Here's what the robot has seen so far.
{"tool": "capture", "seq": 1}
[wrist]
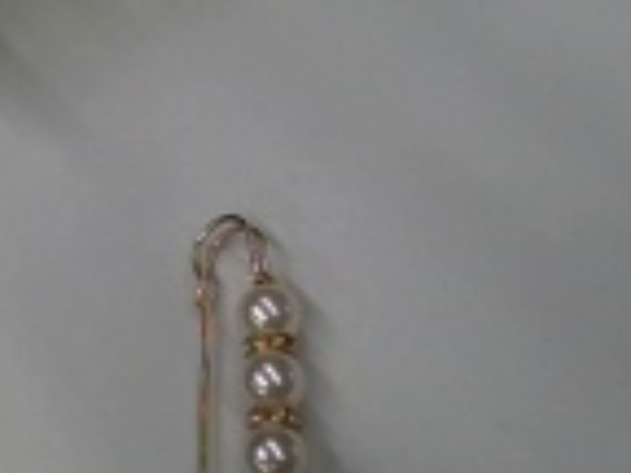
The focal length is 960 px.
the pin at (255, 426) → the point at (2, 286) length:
0.063 meters.
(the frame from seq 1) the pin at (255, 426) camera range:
0.167 meters.
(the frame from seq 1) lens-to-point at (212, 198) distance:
0.192 meters.
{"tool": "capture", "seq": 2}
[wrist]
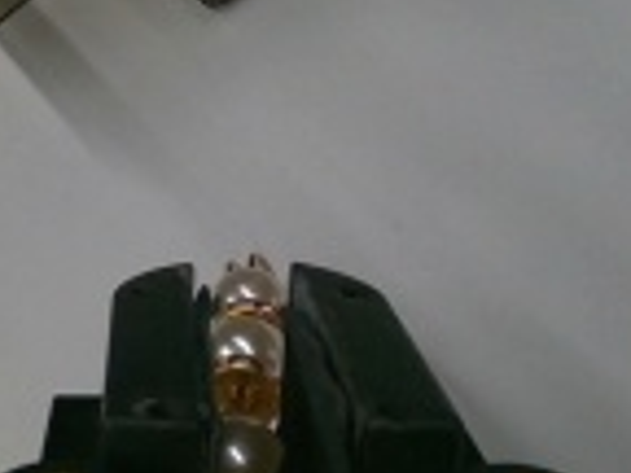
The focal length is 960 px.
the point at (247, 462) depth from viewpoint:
0.088 meters.
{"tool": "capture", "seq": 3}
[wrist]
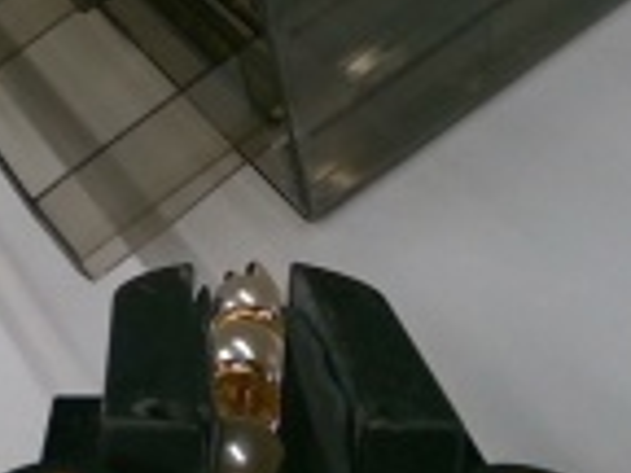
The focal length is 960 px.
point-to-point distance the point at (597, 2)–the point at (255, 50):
0.114 meters.
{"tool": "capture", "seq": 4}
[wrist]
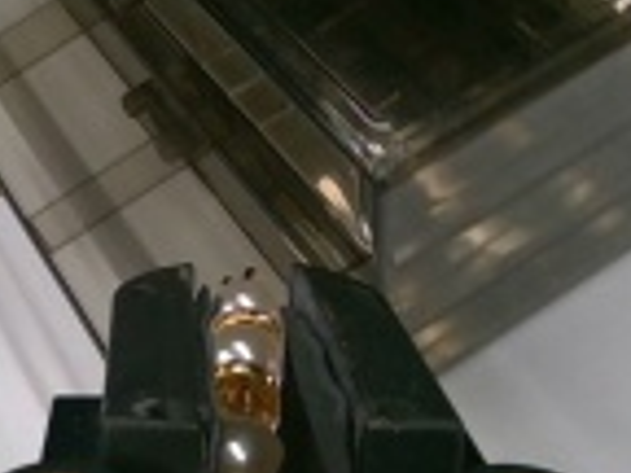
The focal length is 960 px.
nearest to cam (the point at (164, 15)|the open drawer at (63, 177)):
The point at (164, 15).
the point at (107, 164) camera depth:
0.330 meters.
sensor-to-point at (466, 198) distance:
0.208 meters.
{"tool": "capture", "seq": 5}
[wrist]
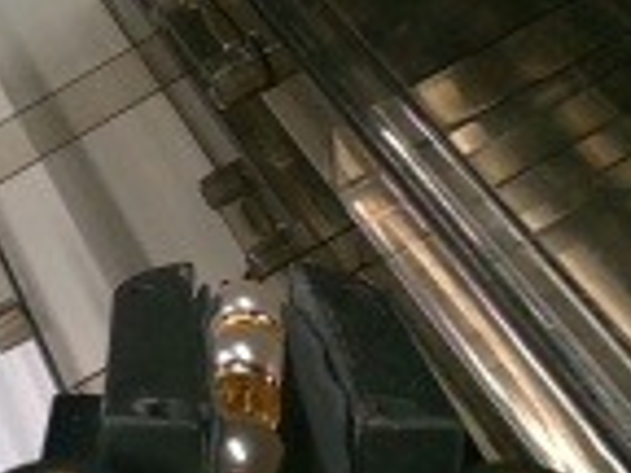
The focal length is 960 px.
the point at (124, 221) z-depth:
0.267 meters.
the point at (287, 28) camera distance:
0.156 meters.
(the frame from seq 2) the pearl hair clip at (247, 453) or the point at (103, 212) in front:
The pearl hair clip at (247, 453).
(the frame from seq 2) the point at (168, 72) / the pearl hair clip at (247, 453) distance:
0.140 meters.
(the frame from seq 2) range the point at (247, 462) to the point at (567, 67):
0.134 meters.
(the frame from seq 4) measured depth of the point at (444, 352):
0.266 meters.
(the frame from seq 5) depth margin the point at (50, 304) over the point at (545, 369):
0.128 meters.
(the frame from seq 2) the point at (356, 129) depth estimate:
0.198 meters.
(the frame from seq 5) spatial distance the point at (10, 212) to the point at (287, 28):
0.146 meters.
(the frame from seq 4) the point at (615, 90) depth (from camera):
0.213 meters.
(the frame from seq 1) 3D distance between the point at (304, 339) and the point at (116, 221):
0.047 meters.
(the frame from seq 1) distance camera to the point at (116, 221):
0.192 meters.
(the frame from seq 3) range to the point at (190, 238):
0.263 meters.
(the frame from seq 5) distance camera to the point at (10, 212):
0.272 meters.
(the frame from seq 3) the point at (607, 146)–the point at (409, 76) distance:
0.057 meters.
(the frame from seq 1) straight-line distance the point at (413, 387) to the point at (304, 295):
0.026 meters.
